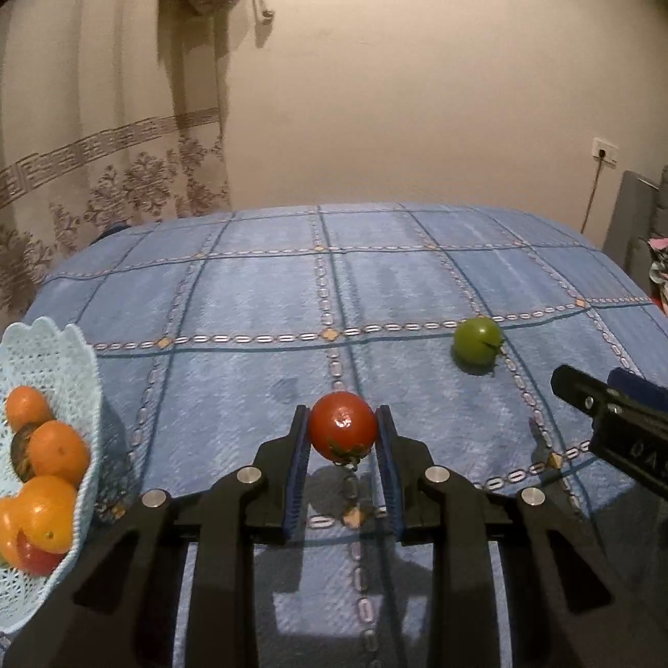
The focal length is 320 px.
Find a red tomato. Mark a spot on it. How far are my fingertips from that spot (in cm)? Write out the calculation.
Where the fingertips would meet: at (340, 419), depth ≈ 13.1 cm
Red tomato: at (342, 425), depth ≈ 10.6 cm
Forward = object depth - fingertip depth = 10.6 - 13.1 = -2.5 cm
Right of the fingertips ≈ 0.1 cm
Down from the fingertips ≈ -0.4 cm
Total distance = √(forward² + right² + down²) = √((-2.5)² + 0.1² + (-0.4)²) = 2.5 cm
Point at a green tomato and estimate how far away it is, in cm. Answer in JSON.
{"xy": [479, 339], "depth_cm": 19.0}
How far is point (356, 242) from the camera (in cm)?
33.6
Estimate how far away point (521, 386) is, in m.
0.19
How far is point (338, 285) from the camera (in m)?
0.27
